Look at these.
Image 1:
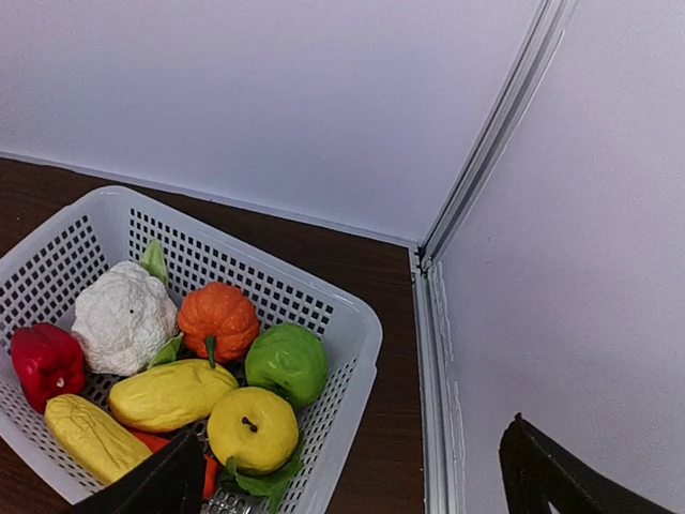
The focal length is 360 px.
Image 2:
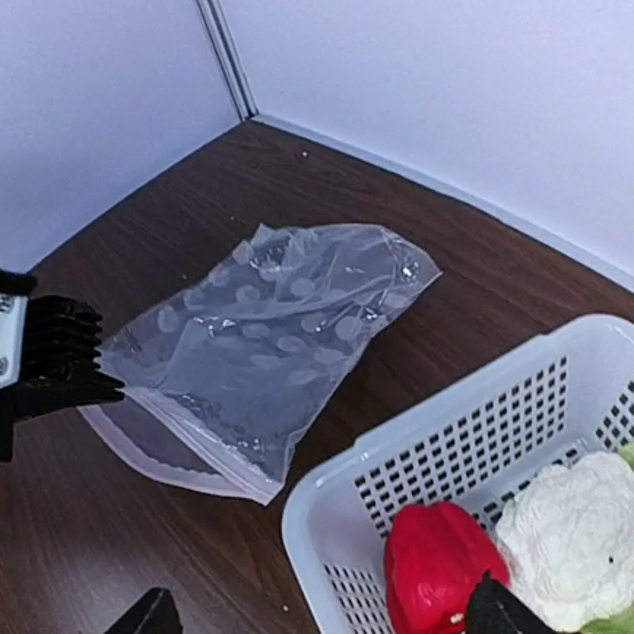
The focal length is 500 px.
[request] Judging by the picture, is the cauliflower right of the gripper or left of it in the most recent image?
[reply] right
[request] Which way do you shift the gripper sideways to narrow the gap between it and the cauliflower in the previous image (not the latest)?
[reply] left
